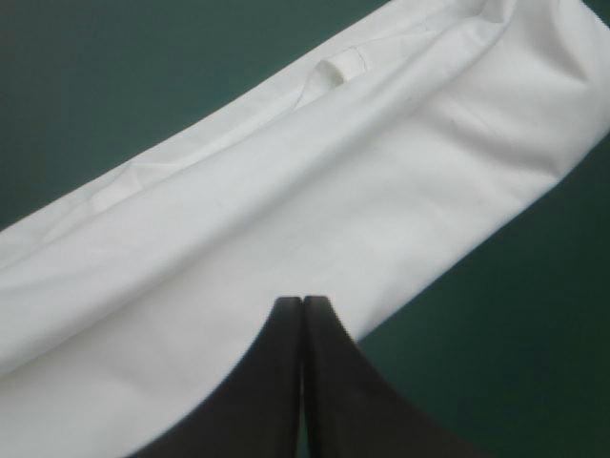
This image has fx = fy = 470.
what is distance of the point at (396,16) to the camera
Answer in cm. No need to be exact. 34 cm
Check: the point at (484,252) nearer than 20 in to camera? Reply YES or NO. YES
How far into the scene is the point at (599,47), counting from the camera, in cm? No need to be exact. 35 cm
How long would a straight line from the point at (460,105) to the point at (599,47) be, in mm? 119 mm
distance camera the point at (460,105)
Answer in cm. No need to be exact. 33 cm
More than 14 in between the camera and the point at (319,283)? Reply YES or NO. NO
